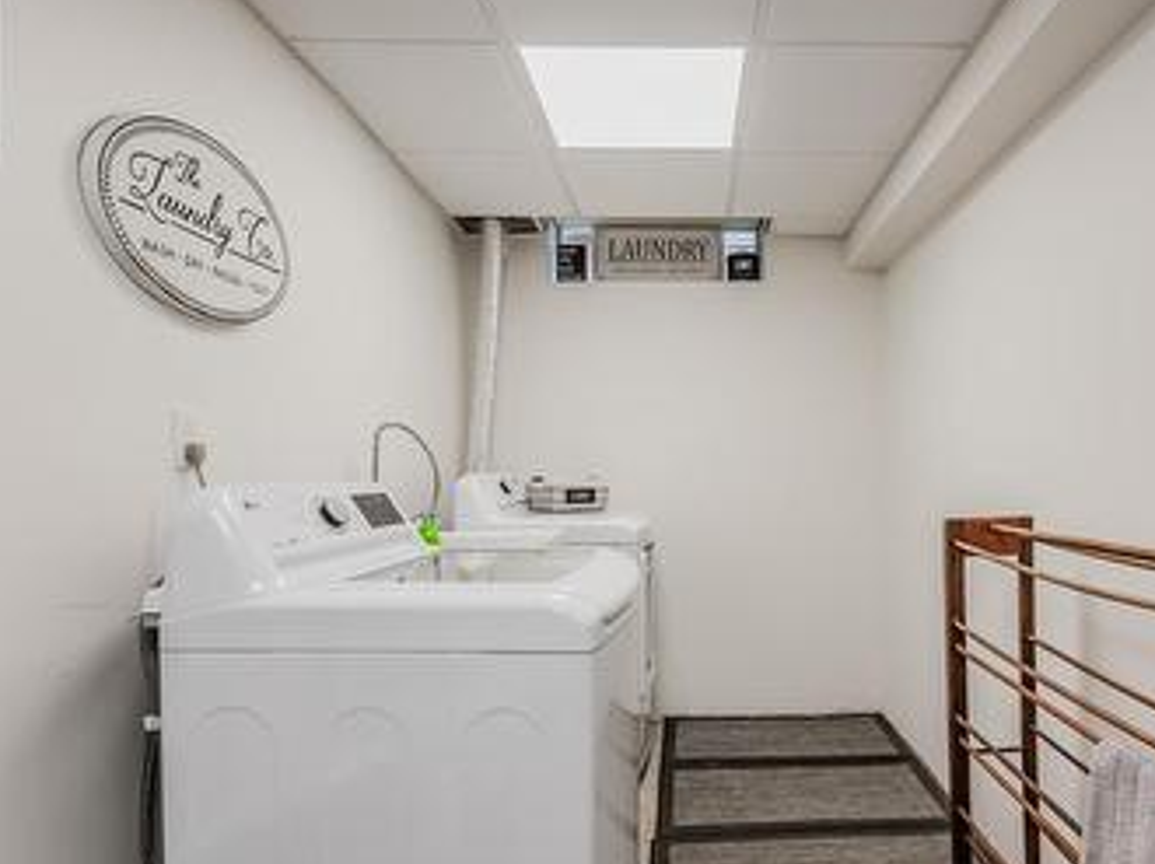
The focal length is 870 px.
When the gray floor mat at (796, 834) and the white pipe on wall are compared by camera distance, the farther is the white pipe on wall.
